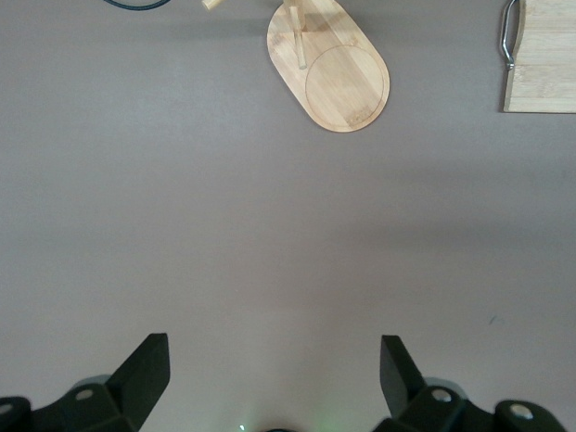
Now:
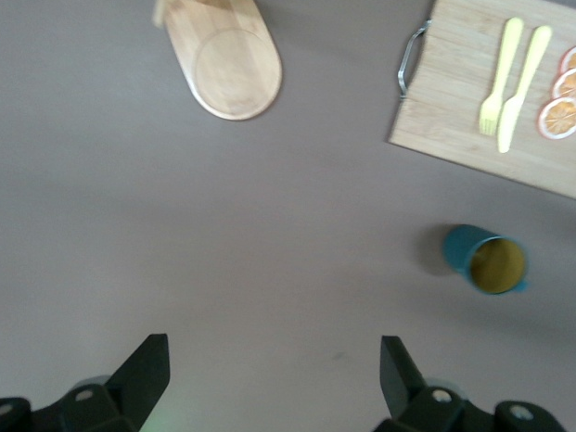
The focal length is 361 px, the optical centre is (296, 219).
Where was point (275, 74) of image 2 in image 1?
[383, 78]
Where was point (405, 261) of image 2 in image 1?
[540, 218]
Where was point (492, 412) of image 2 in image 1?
on the gripper
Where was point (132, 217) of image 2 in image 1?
[275, 244]
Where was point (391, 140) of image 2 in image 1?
[508, 109]
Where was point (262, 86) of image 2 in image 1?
[374, 92]
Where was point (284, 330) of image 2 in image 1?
[437, 310]
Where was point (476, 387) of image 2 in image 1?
out of view
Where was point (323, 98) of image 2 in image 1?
[431, 88]
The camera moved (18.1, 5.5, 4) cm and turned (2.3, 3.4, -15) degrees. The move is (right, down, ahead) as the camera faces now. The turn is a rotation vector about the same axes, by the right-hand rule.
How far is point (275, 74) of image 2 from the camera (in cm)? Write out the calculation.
Match in image 1: (383, 78)
Lens distortion: small
Corrected for the turn = (383, 78) rotated by (-2.3, -3.4, 15) degrees = (390, 120)
Parallax in x = 390 - 275 = 115 px
Pixels from centre = 390 - 296 = 94 px
Depth = (focal length * move right - pixels from centre * move ahead) / parallax = (361 * 18.1 - 94 * 4) / 115 = (6534.1 - 376) / 115 = 6158.1 / 115 = 53.5 cm
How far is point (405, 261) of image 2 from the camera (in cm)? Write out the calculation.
Match in image 1: (540, 218)
Lens distortion: small
Corrected for the turn = (540, 218) rotated by (-2.3, -3.4, 15) degrees = (502, 291)
Parallax in x = 502 - 405 = 97 px
Pixels from centre = 502 - 296 = 206 px
Depth = (focal length * move right - pixels from centre * move ahead) / parallax = (361 * 18.1 - 206 * 4) / 97 = (6534.1 - 824) / 97 = 5710.1 / 97 = 58.9 cm
